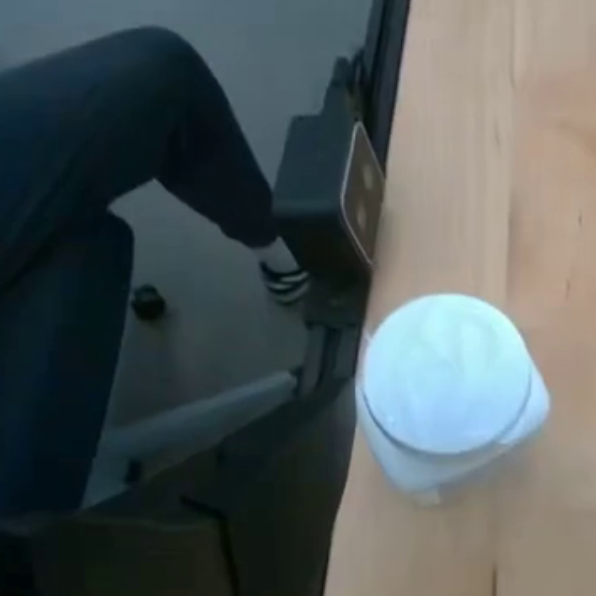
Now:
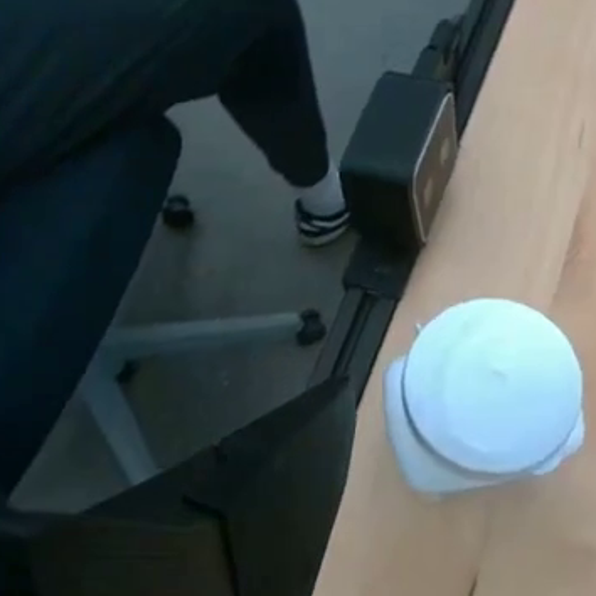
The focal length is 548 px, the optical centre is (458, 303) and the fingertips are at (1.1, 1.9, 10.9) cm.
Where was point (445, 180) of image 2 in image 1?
[378, 204]
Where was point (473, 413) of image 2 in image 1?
[430, 402]
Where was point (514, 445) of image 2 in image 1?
[476, 420]
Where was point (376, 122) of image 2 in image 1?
[295, 165]
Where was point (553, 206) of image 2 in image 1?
[485, 203]
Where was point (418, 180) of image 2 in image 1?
[347, 209]
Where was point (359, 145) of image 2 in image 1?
[283, 190]
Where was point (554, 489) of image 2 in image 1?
[547, 465]
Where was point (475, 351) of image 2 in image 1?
[422, 345]
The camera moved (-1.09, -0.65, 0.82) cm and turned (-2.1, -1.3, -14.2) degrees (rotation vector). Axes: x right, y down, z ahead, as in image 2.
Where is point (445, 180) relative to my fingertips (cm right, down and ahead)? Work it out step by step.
Match in image 1: (378, 204)
Lens distortion: small
Corrected for the turn = (378, 204) rotated by (2.1, 1.3, 14.2) degrees = (419, 168)
Shift in x = 419 - 445 = -26 px
Pixels from centre = 419 - 458 = -39 px
Depth = (focal length * move right - pixels from centre * move ahead) / shift = (548 * (-1.09) - (-39) * 0.82) / (-26) = (-597.32 - (-31.98)) / (-26) = -565.34 / (-26) = 21.7 cm
Right of the camera = (x - centre x) * depth / focal length = (445 - 458) * 21.7 / 548 = -0.5 cm
Down from the camera = (y - centre y) * depth / focal length = (180 - 303) * 21.7 / 548 = -4.9 cm
Offset = (right, down, depth) - fingertips = (-0.5, -4.9, 21.7) - (1.1, 1.9, 10.9) = (-1.6, -6.8, 10.8) cm
Between the fingers? no
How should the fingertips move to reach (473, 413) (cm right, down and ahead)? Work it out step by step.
Match in image 1: (430, 402)
Lens distortion: small
Corrected for the turn = (430, 402) rotated by (2.1, 1.3, 14.2) degrees = (422, 373)
Shift in x = 422 - 473 = -51 px
Pixels from centre = 422 - 458 = -36 px
Depth = (focal length * move right - pixels from centre * move ahead) / shift = (548 * (-1.09) - (-36) * 0.82) / (-51) = (-597.32 - (-29.52)) / (-51) = -567.8 / (-51) = 11.1 cm
Right of the camera = (x - centre x) * depth / focal length = (473 - 458) * 11.1 / 548 = 0.3 cm
Down from the camera = (y - centre y) * depth / focal length = (413 - 303) * 11.1 / 548 = 2.2 cm
Offset = (right, down, depth) - fingertips = (0.3, 2.2, 11.1) - (1.1, 1.9, 10.9) = (-0.8, 0.3, 0.2) cm
Between the fingers? yes
